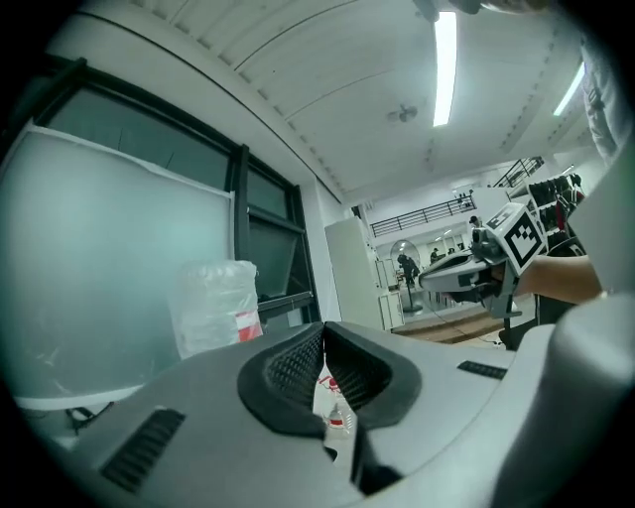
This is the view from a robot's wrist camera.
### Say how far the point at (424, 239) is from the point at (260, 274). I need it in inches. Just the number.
281.1

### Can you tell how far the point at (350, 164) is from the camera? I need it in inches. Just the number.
84.1

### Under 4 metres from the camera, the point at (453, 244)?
No.

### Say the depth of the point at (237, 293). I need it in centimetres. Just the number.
38.5

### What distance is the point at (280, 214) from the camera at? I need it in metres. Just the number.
1.814

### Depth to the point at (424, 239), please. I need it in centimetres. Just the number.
601.7

